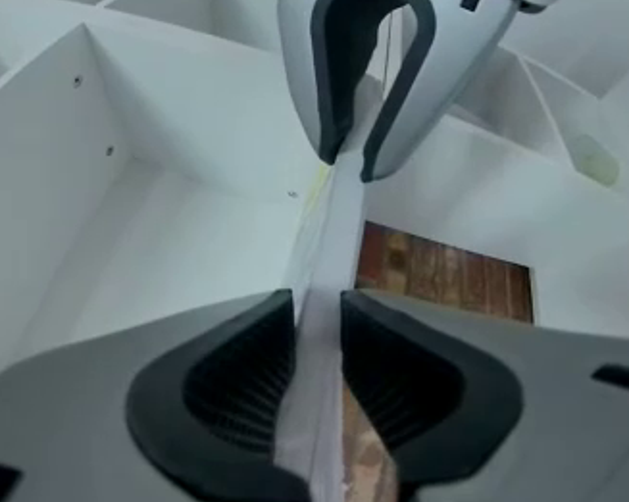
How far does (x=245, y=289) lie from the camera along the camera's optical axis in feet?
1.161

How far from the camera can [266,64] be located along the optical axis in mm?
204

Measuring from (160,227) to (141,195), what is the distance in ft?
0.191

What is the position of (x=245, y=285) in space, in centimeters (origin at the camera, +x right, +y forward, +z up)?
(-8.2, 35.5, -4.3)

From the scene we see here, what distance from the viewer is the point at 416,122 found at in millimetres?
100

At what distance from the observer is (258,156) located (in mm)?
318

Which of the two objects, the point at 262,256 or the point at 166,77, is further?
the point at 262,256

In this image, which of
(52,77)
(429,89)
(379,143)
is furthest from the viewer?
(52,77)

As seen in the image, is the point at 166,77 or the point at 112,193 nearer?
the point at 166,77

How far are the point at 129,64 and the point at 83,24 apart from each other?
6.8 cm

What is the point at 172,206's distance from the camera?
369 millimetres

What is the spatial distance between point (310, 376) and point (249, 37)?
1.879 ft

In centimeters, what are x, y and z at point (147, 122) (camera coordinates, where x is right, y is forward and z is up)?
(-21.0, 30.1, 14.6)

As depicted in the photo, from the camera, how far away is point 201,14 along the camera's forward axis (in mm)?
369

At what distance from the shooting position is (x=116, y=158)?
0.341 m

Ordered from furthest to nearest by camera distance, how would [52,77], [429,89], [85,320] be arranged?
1. [85,320]
2. [52,77]
3. [429,89]

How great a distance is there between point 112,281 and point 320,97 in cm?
34.7

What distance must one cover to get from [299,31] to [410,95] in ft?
0.178

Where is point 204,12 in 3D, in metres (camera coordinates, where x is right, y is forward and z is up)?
(-0.206, 0.377, 0.410)

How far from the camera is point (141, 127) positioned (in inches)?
12.31

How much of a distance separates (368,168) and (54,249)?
15.20 inches

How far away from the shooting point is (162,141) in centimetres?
32.6
